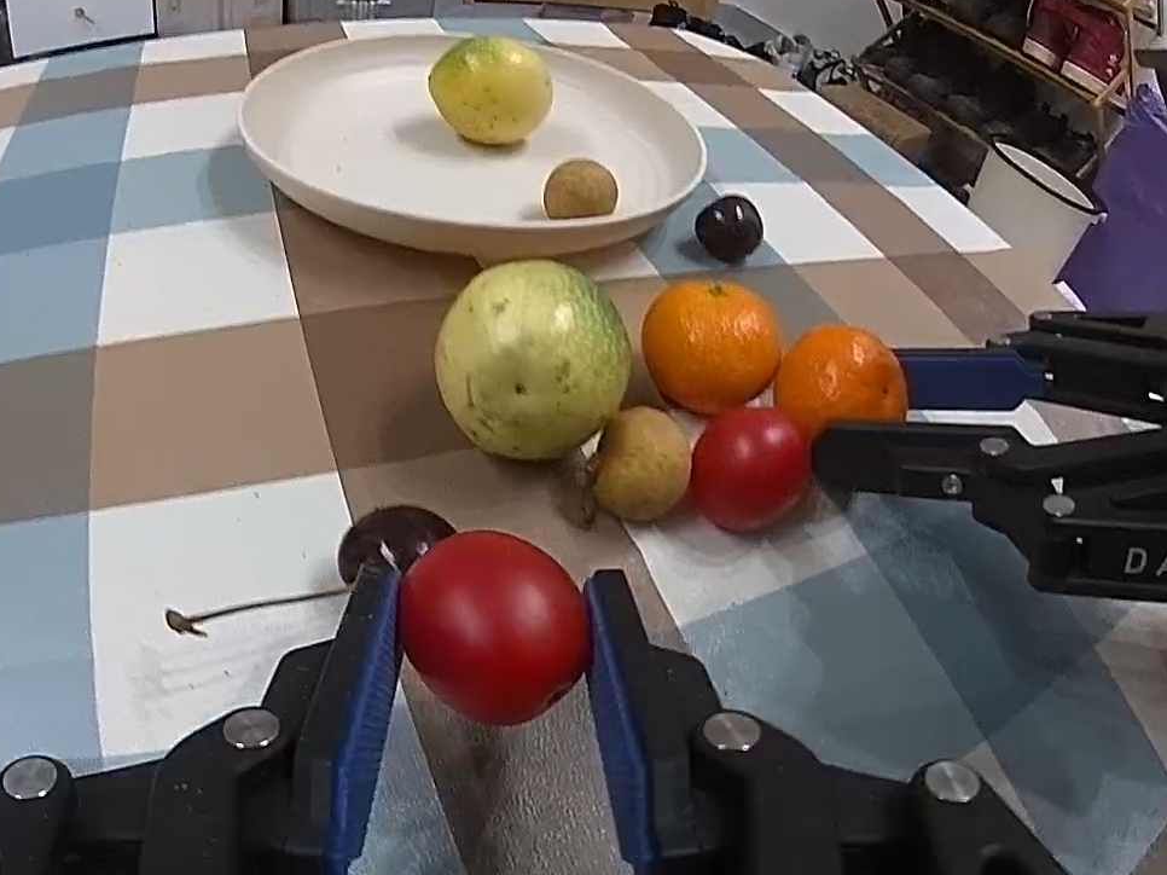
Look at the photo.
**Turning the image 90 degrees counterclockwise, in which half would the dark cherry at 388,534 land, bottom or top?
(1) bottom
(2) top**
(1) bottom

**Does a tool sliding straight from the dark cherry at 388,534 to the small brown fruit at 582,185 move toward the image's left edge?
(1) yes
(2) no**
(2) no

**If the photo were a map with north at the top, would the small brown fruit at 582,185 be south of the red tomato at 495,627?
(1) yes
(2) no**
(2) no

